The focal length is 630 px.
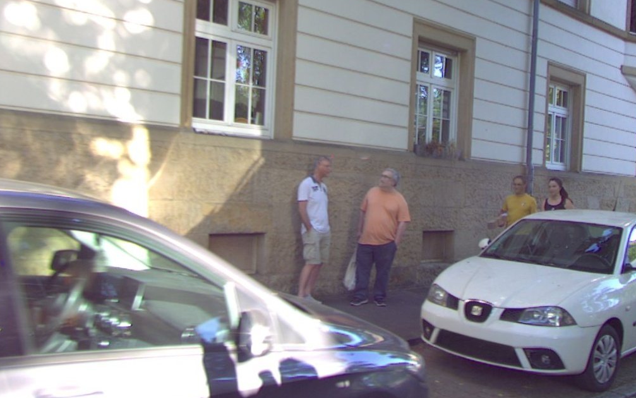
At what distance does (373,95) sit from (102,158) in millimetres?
4052

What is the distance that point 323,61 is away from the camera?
8212mm

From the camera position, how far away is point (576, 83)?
1298 centimetres

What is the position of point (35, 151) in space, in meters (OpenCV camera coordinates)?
(-2.65, -0.43, 5.84)

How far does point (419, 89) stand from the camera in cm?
976

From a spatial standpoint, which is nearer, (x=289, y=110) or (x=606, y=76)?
(x=289, y=110)

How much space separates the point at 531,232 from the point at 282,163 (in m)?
3.03

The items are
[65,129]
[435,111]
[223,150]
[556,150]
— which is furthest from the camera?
[556,150]

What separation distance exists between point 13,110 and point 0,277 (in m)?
3.08

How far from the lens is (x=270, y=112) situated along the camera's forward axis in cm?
797

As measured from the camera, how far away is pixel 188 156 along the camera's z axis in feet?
22.6

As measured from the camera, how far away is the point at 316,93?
26.7ft

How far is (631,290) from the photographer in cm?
556

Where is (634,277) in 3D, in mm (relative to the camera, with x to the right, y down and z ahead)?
(2846, 682, 5677)

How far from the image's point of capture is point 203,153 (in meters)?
7.00

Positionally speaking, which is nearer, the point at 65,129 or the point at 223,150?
the point at 65,129

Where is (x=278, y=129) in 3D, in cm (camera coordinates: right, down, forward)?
(-50, -84, 787)

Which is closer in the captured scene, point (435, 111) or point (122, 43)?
point (122, 43)

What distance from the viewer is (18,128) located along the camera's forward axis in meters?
5.72

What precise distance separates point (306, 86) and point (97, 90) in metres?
2.75

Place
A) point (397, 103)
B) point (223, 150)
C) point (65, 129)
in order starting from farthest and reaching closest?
point (397, 103) → point (223, 150) → point (65, 129)

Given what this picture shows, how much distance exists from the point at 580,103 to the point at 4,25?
11.0 metres

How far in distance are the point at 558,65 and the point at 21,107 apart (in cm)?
989
